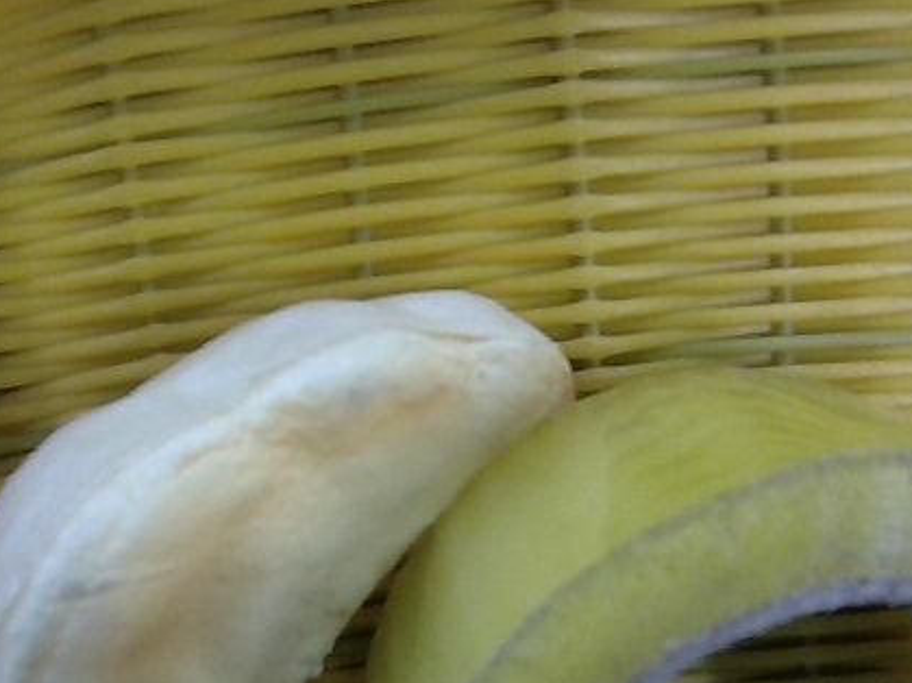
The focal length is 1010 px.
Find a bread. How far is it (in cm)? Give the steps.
Pixel: (181, 581)
Edges: (42, 446), (323, 659)
Size in pixels = √((323 - 42)² + (659 - 446)²) = 353 px
Physical size ≈ 4.9 cm
Distance = focal length × physical size / size in pixels = 1010 × 4.9 / 353 = 14.0 cm
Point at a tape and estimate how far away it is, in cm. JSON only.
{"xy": [614, 557], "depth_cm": 11.1}
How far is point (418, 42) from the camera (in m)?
0.156
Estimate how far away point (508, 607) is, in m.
0.116
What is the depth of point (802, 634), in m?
0.174
